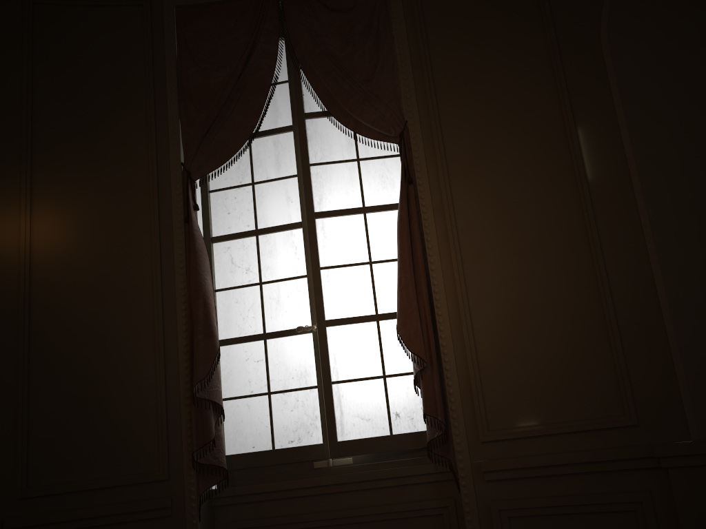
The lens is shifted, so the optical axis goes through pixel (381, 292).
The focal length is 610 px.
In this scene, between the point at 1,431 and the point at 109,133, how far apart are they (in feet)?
5.53

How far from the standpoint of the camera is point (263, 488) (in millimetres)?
3226

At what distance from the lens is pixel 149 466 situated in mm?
3069

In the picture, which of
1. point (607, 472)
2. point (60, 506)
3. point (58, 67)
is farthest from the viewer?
point (58, 67)

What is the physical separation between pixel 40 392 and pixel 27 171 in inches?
47.3

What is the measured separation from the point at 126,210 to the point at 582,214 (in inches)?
94.5

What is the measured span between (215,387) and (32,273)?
1.14 m

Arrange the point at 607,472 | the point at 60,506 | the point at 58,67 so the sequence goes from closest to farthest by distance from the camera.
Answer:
the point at 607,472, the point at 60,506, the point at 58,67

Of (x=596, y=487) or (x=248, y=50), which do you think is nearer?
(x=596, y=487)

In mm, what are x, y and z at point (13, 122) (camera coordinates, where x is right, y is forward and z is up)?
(-2027, 3370, 937)

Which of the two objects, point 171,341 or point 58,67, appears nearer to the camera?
point 171,341

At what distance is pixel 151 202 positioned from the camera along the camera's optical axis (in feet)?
11.1

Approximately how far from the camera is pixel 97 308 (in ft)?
10.6

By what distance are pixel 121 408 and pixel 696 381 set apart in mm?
2699

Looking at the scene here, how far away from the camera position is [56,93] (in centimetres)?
347

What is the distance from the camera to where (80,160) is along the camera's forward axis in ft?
11.2

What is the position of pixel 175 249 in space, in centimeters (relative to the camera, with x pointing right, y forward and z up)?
(-113, 334, 24)

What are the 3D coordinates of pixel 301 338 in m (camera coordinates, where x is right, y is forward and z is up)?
(-0.44, 3.41, -0.26)

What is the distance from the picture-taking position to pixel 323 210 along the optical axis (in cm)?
345

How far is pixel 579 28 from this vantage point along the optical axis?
2.90m

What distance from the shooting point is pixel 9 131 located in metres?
3.35

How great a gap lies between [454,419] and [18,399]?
84.2 inches

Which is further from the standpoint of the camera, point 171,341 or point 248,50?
point 248,50
